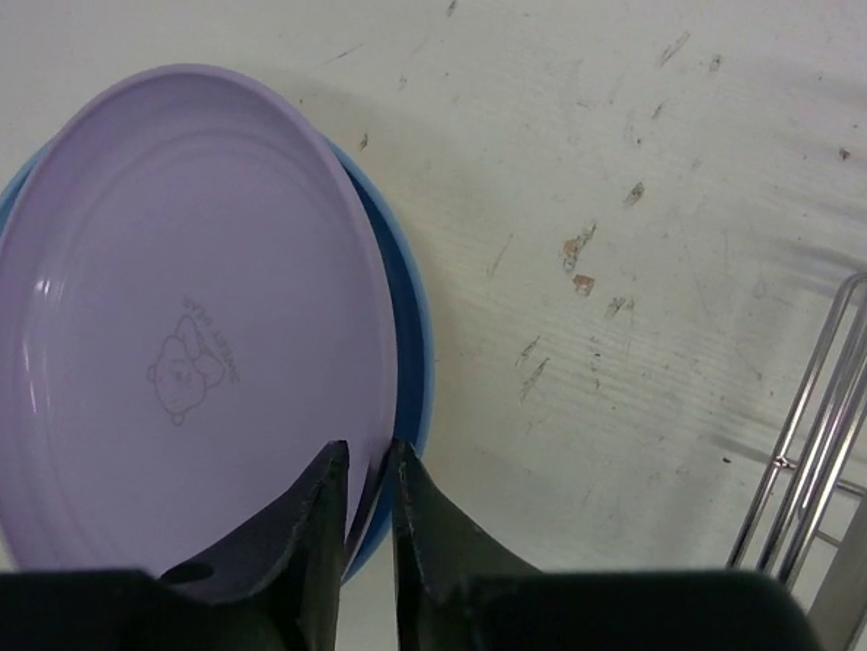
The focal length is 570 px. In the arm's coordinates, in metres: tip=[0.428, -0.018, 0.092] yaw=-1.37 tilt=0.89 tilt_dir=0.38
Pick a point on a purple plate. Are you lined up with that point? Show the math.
Purple plate: pixel (186, 325)
Going straight down, the gripper lands at: (400, 437)
Error right in the picture ~ -0.085 m
Error up in the picture ~ 0.037 m
Picture right, in the arm's axes = (cos(yaw), sin(yaw)) = (cos(-1.37), sin(-1.37)) = (0.199, -0.980)
Picture up, in the arm's axes = (-sin(yaw), cos(yaw)) = (0.980, 0.199)
Move = error right * picture right + error up * picture up = -0.085 * (0.199, -0.980) + 0.037 * (0.980, 0.199) = (0.019, 0.091) m
Target = tip + move = (0.428, -0.018) + (0.019, 0.091) = (0.447, 0.073) m
Distance to move = sqrt(0.019**2 + 0.091**2) = 0.093 m
Lined up (within 0.02 m)? 0.093 >= 0.02, so no
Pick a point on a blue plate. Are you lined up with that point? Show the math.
Blue plate: pixel (410, 307)
Going straight down, the gripper lands at: (400, 437)
Error right in the picture ~ 0.003 m
Error up in the picture ~ 0.040 m
Picture right, in the arm's axes = (cos(yaw), sin(yaw)) = (cos(-1.37), sin(-1.37)) = (0.199, -0.980)
Picture up, in the arm's axes = (-sin(yaw), cos(yaw)) = (0.980, 0.199)
Move = error right * picture right + error up * picture up = 0.003 * (0.199, -0.980) + 0.040 * (0.980, 0.199) = (0.040, 0.005) m
Target = tip + move = (0.428, -0.018) + (0.040, 0.005) = (0.468, -0.013) m
Distance to move = sqrt(0.040**2 + 0.005**2) = 0.040 m
Lined up (within 0.02 m)? 0.040 >= 0.02, so no
